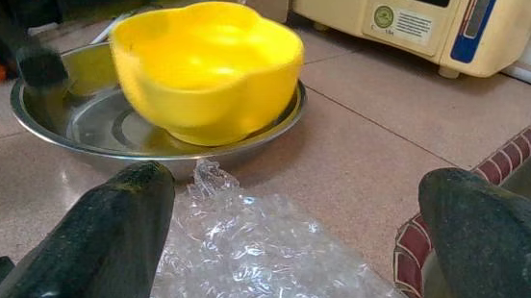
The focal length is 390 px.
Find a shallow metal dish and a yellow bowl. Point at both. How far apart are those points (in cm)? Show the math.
Shallow metal dish: pixel (88, 118), depth ~ 24.9 cm
Yellow bowl: pixel (208, 70), depth ~ 26.4 cm
Offset across the image ~ 8.3 cm
Depth offset = 26.4 - 24.9 = 1.5 cm
Straight-line distance = sqrt(offset across the image**2 + depth offset**2) = sqrt(8.3**2 + 1.5**2) = 8.4 cm
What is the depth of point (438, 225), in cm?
9.2
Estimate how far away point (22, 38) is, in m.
0.135
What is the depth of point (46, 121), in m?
0.212
